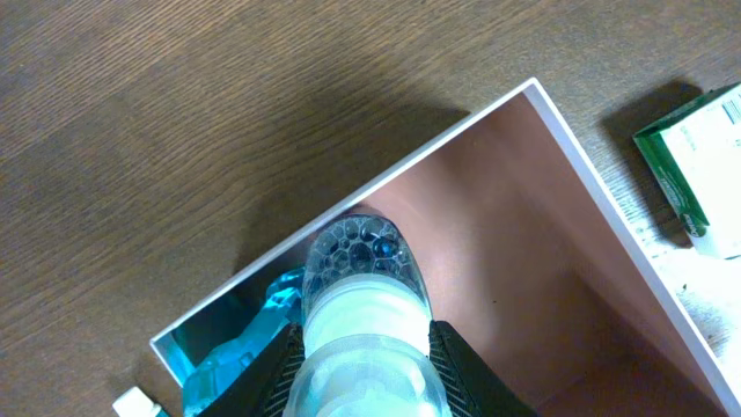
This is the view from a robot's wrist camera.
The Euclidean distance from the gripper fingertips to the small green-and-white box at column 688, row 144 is 22 centimetres.
